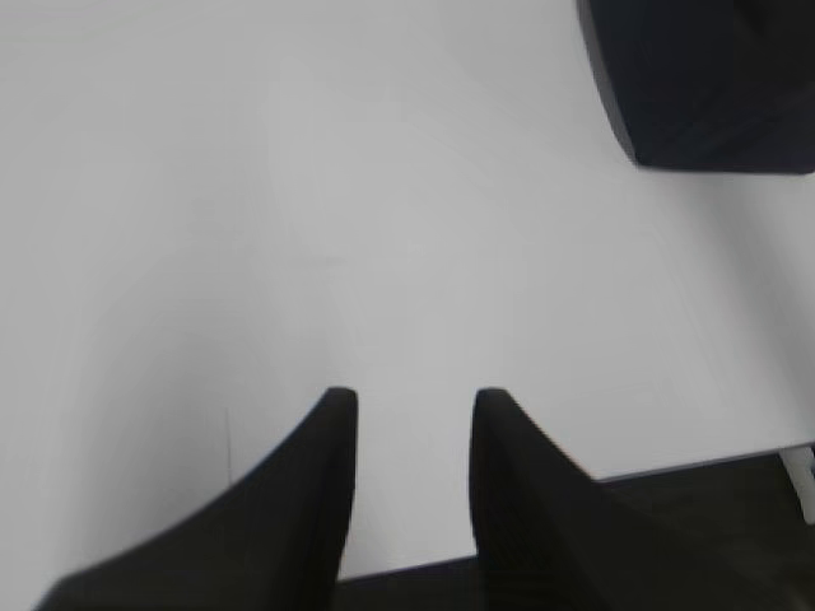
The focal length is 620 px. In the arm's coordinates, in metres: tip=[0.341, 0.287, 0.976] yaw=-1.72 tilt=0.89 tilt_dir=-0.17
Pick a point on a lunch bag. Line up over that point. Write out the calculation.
Lunch bag: at (699, 91)
Going straight down, the gripper lands at: (399, 571)
Error right in the image ~ 0.178 m
Error up in the image ~ 0.262 m
Image right, in the arm's axes = (cos(yaw), sin(yaw)) = (cos(-1.72), sin(-1.72)) = (-0.149, -0.989)
Image up, in the arm's axes = (-sin(yaw), cos(yaw)) = (0.989, -0.149)
Move = error right * image right + error up * image up = 0.178 * (-0.149, -0.989) + 0.262 * (0.989, -0.149) = (0.233, -0.215) m
New position = tip + move = (0.341, 0.287) + (0.233, -0.215) = (0.574, 0.072) m
Length of the move = sqrt(0.233**2 + (-0.215)**2) = 0.317 m
Lined up to begin with (within 0.02 m)? 0.317 >= 0.02, so no
